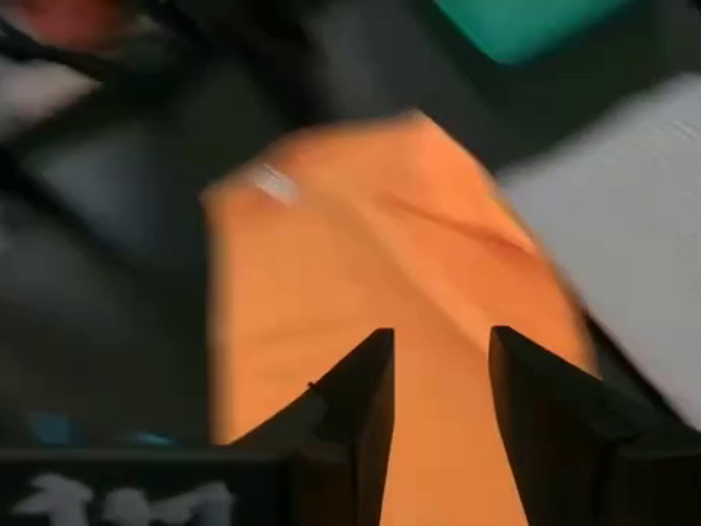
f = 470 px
(1) Pick the farther one: the spot at pixel (595, 338) or the spot at pixel (250, 317).
Solution: spot at pixel (250, 317)
(2) What's the camera depth reading for the spot at pixel (427, 81) (centimeters)? A rough figure will do. Digits only.
Solution: 42
(3) For this image, is the camera closer to the spot at pixel (577, 94) or not, when compared with the spot at pixel (139, 460)? Yes or no?
Solution: No
(4) how far away is the spot at pixel (555, 70) from the camera in this shot
(Unit: centimeters) A rough figure will do. Digits only.
Solution: 38
(5) What distance is the spot at pixel (241, 100) from the camera at (centimeters)? A rough figure will do. Digits only.
Solution: 51
